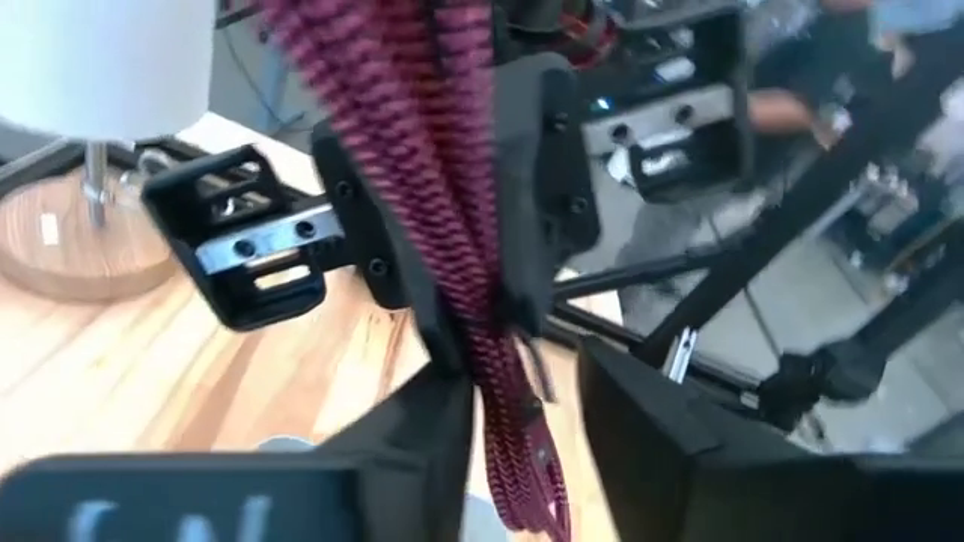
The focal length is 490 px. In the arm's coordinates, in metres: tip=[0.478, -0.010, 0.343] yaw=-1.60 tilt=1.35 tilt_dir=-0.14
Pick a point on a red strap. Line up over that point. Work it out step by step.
Red strap: pixel (389, 54)
Spot straight below the gripper: below the image
Gap right in the image ≈ -0.049 m
Gap up in the image ≈ -0.008 m (measured parallel to the ground, though from here the point appears above the landing spot)
Image right, in the arm's axes = (cos(yaw), sin(yaw)) = (cos(-1.60), sin(-1.60)) = (-0.029, -1.000)
Image up, in the arm's axes = (-sin(yaw), cos(yaw)) = (1.000, -0.029)
Move = gap right * image right + gap up * image up = -0.049 * (-0.029, -1.000) + (-0.008) * (1.000, -0.029) = (-0.007, 0.049) m
Goal = tip + move = (0.478, -0.010) + (-0.007, 0.049) = (0.471, 0.039) m
Distance to move = sqrt((-0.007)^2 + 0.049^2) = 0.049 m
Already lined up (within 0.02 m)? 0.049 >= 0.02, so no
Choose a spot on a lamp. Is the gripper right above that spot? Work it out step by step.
Lamp: pixel (106, 59)
Spot straight below the gripper: below the image
Gap right in the image ≈ -0.235 m
Gap up in the image ≈ 0.251 m
Image right, in the arm's axes = (cos(yaw), sin(yaw)) = (cos(-1.60), sin(-1.60)) = (-0.029, -1.000)
Image up, in the arm's axes = (-sin(yaw), cos(yaw)) = (1.000, -0.029)
Move = gap right * image right + gap up * image up = -0.235 * (-0.029, -1.000) + 0.251 * (1.000, -0.029) = (0.258, 0.228) m
Goal = tip + move = (0.478, -0.010) + (0.258, 0.228) = (0.736, 0.218) m
Distance to move = sqrt(0.258^2 + 0.228^2) = 0.344 m
Lined up (within 0.02 m)? 0.344 >= 0.02, so no
